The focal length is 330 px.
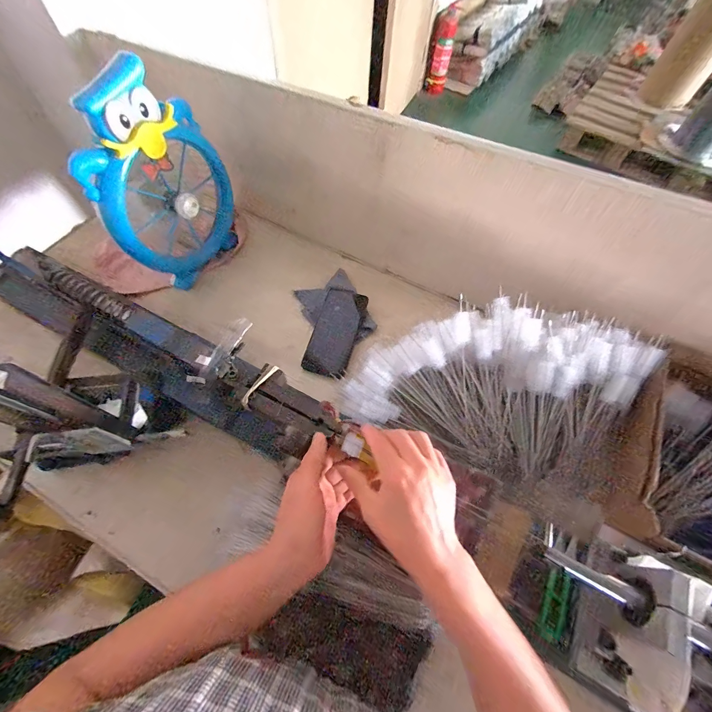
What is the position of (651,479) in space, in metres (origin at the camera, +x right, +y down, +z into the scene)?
(0.361, 0.151, 0.406)

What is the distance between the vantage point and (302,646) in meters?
0.366

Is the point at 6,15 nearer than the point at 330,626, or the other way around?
the point at 330,626

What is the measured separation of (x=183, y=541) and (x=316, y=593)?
0.680 feet

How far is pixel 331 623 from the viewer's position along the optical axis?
1.253ft

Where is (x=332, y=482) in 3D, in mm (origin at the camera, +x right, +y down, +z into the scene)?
(-25, 136, 355)

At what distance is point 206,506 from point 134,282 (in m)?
0.469

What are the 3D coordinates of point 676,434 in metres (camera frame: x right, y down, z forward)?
(0.464, 0.113, 0.480)

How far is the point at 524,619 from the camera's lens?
1.223ft

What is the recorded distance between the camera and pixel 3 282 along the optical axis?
592mm

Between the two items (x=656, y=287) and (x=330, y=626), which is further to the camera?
(x=656, y=287)

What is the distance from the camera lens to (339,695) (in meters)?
0.271

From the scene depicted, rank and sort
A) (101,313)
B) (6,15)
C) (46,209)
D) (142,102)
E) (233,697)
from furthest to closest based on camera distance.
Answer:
(46,209)
(6,15)
(101,313)
(142,102)
(233,697)

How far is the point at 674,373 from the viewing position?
1.679 ft

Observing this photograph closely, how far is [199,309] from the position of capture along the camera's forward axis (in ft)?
2.148

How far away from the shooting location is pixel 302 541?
29.4 cm

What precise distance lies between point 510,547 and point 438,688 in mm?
196

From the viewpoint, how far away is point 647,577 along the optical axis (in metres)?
0.298

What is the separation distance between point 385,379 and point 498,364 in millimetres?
153

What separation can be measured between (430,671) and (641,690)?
0.222 meters

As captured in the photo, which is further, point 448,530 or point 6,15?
point 6,15

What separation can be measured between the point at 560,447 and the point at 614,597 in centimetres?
18.7

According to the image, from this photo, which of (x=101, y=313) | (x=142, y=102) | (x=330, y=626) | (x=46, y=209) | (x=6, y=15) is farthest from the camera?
(x=46, y=209)
